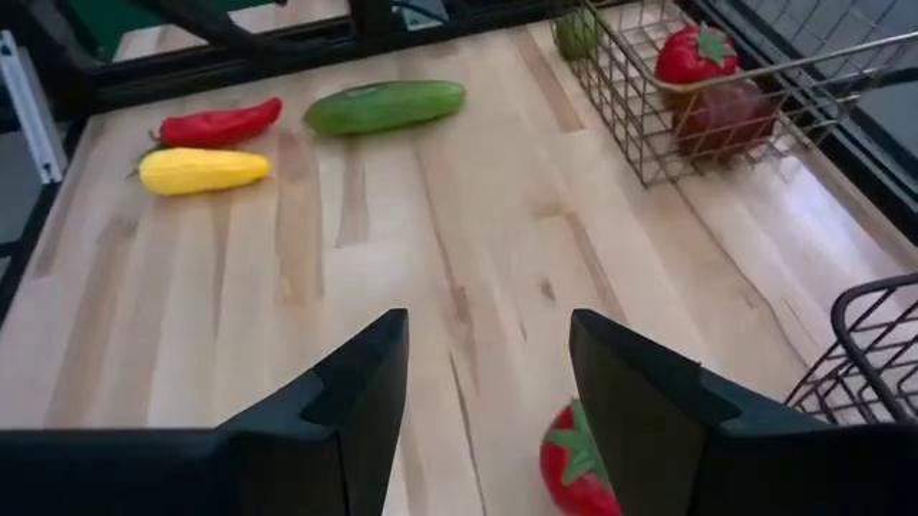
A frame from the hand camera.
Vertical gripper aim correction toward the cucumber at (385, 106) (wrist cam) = up
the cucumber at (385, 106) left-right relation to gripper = left
